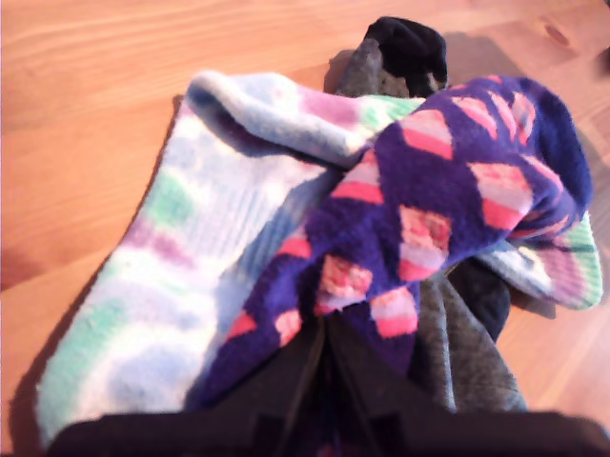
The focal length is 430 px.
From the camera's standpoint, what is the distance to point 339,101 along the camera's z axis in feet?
0.546

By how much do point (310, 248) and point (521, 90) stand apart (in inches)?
4.99

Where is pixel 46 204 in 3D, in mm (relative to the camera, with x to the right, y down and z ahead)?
(-82, -10, 132)

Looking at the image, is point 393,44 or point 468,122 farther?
point 393,44

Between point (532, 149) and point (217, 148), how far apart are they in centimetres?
12.6

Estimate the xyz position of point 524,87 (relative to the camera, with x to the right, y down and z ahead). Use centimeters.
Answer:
(9.0, -6.4, 18.6)

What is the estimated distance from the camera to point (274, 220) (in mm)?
149

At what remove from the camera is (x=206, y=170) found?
0.148m

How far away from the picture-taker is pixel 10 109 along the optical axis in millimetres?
139

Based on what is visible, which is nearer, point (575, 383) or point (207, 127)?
point (207, 127)

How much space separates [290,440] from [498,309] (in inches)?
5.39

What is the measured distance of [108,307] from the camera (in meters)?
0.115

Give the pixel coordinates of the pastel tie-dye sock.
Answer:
(182, 287)

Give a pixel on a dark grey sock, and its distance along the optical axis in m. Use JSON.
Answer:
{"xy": [457, 352], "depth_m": 0.160}

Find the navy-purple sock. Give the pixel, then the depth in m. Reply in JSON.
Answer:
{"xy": [429, 218], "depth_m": 0.129}

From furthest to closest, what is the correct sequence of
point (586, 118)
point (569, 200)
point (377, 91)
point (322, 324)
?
point (586, 118)
point (377, 91)
point (569, 200)
point (322, 324)

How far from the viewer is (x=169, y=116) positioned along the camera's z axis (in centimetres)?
16.3

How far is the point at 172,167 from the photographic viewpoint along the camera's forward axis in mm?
145

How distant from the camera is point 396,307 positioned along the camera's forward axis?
126 mm

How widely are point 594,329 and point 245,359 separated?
0.206 metres
